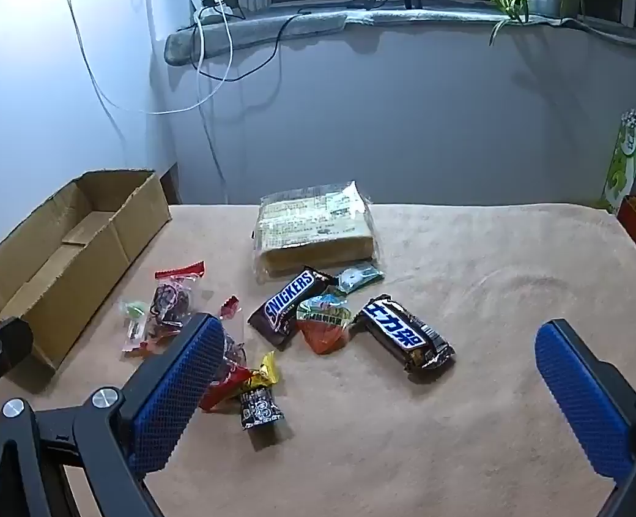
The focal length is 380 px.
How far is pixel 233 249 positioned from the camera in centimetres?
38.9

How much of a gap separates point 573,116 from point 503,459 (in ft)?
2.563

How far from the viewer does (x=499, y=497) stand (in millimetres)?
171

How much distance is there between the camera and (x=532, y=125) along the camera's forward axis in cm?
68.9

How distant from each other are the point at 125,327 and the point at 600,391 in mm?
352

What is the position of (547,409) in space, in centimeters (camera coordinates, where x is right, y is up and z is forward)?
(14.9, -10.9, 20.7)

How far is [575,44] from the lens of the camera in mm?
549

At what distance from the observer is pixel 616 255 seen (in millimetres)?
297

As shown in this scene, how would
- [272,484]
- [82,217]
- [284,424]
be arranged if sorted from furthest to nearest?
[82,217]
[284,424]
[272,484]

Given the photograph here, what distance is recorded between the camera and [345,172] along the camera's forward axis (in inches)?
33.22

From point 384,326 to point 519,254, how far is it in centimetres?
16.5

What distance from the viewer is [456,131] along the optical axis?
2.400 ft

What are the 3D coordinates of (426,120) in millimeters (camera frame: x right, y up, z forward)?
(225, 288, 731)

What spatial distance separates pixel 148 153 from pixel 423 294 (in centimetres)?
73.2

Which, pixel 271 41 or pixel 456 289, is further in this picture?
pixel 271 41

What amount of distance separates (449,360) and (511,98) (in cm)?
65.0

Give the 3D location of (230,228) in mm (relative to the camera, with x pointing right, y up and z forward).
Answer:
(-99, 32, 419)

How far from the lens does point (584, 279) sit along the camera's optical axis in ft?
0.940

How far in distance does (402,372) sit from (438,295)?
0.272 ft

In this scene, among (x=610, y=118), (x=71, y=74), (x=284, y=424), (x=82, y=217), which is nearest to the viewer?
(x=284, y=424)

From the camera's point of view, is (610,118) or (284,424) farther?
(610,118)

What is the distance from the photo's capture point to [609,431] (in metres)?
0.057

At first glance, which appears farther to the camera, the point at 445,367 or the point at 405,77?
the point at 405,77
